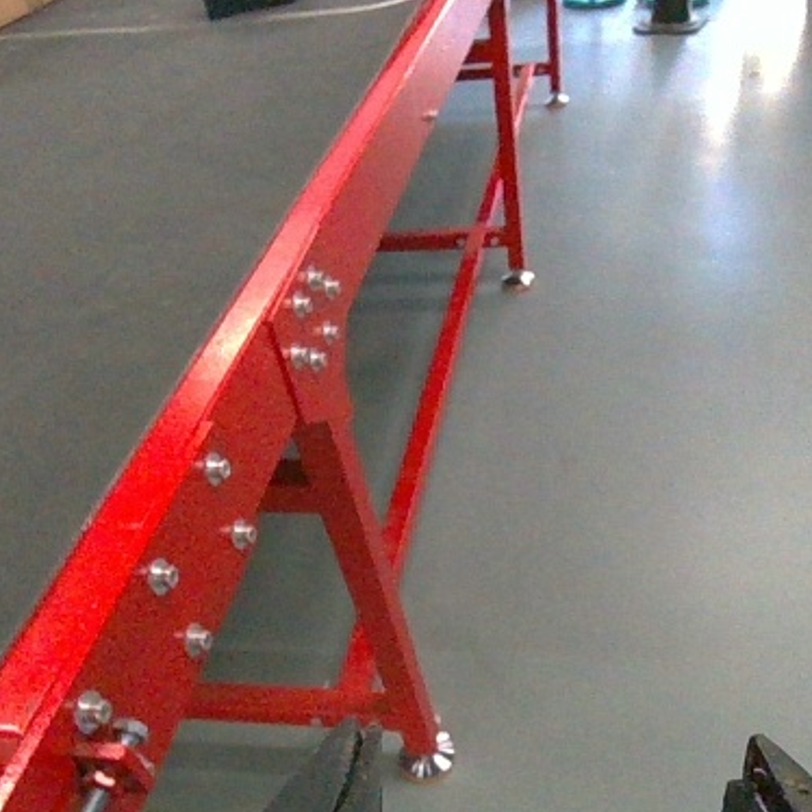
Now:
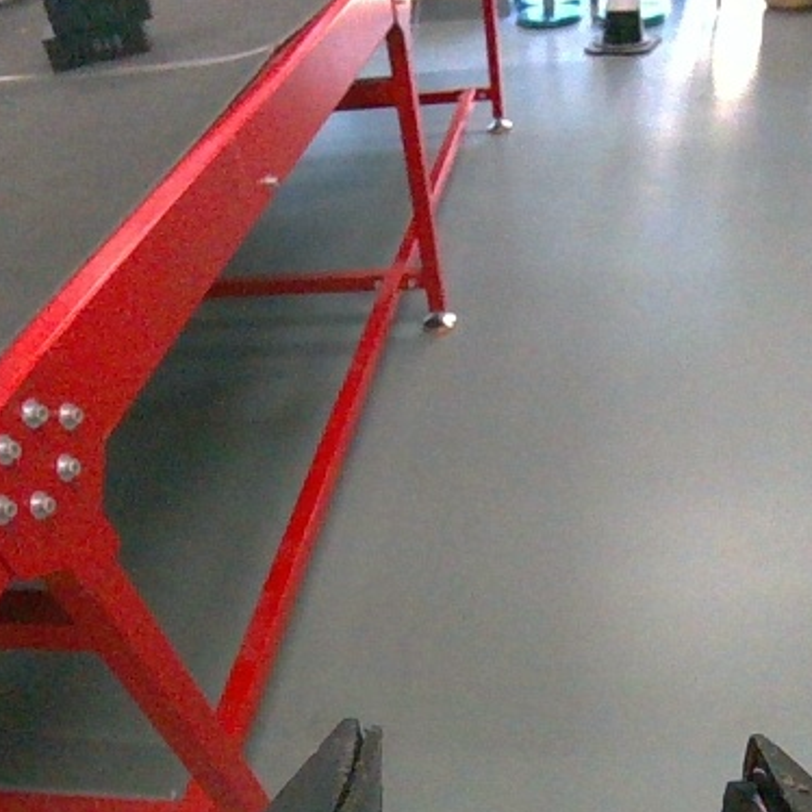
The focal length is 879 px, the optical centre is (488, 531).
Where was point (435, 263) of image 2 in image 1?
[518, 221]
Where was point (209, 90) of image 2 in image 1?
[373, 30]
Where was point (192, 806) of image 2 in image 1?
[348, 691]
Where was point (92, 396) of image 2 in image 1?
[341, 274]
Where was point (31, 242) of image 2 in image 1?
[265, 148]
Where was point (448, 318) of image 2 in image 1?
[526, 276]
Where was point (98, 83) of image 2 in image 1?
[261, 27]
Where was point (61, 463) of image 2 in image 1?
[326, 327]
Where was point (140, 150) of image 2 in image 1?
[330, 78]
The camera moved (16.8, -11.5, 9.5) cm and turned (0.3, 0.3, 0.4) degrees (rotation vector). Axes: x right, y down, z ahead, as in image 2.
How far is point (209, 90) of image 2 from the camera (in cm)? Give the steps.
Same point in image 1: (373, 30)
Lens distortion: small
Without the rotation = (373, 30) rotated by (-0.3, -0.3, -0.4) degrees = (365, 37)
Disparity in x = 365 - 209 = 156 px
Pixels from centre = 365 - 488 = -123 px
Depth = (focal length * move right - pixels from centre * move ahead) / disparity = (879 * 16.8 - (-123) * 9.5) / 156 = (14767.2 - (-1168.5)) / 156 = 15935.7 / 156 = 102.2 cm
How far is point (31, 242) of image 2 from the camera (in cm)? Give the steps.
Same point in image 1: (265, 148)
Lens distortion: small
Without the rotation = (265, 148) rotated by (-0.3, -0.3, -0.4) degrees = (258, 155)
Disparity in x = 258 - 31 = 227 px
Pixels from centre = 258 - 488 = -230 px
Depth = (focal length * move right - pixels from centre * move ahead) / disparity = (879 * 16.8 - (-230) * 9.5) / 227 = (14767.2 - (-2185)) / 227 = 16952.2 / 227 = 74.7 cm
